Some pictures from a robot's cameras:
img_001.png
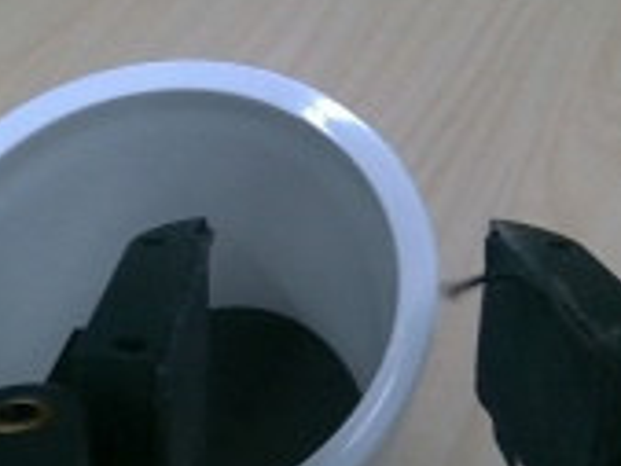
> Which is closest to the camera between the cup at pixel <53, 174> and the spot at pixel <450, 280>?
cup at pixel <53, 174>
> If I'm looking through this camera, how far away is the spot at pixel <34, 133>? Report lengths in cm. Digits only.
14.5
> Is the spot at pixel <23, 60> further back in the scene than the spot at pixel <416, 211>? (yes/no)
yes
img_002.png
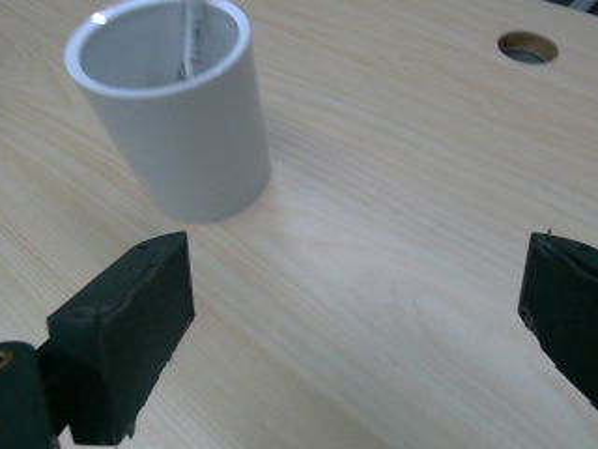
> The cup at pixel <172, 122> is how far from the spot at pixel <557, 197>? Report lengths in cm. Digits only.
22.8
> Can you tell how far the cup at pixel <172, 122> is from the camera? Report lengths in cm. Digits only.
18.5
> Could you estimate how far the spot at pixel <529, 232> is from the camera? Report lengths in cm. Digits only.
23.2
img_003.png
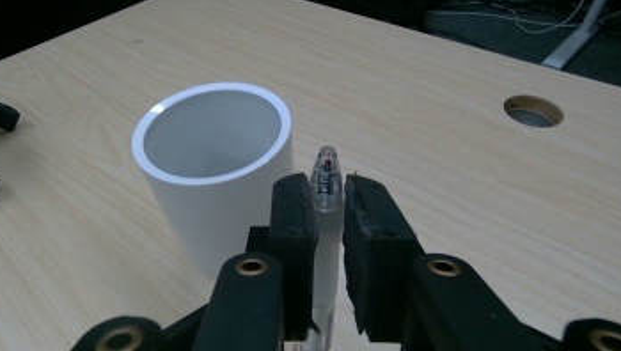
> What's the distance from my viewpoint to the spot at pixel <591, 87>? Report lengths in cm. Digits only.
38.6
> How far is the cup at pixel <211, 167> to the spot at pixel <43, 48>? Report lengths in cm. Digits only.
39.1
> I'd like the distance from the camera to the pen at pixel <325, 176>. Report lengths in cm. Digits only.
9.4
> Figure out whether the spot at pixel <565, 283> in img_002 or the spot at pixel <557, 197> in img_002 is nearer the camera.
spot at pixel <565, 283> in img_002
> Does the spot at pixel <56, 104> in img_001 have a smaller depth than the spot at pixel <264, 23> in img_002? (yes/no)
yes
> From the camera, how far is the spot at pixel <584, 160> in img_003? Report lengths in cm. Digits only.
31.6
